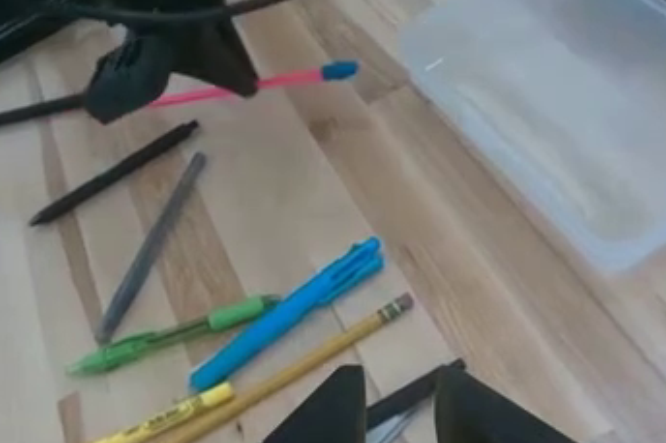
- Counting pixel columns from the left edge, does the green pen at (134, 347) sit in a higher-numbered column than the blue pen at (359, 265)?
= no
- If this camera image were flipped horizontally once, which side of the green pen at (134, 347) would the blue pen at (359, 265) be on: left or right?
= left
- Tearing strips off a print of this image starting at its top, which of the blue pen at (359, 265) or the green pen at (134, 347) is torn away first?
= the blue pen
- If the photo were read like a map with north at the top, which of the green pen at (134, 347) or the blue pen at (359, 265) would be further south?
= the green pen
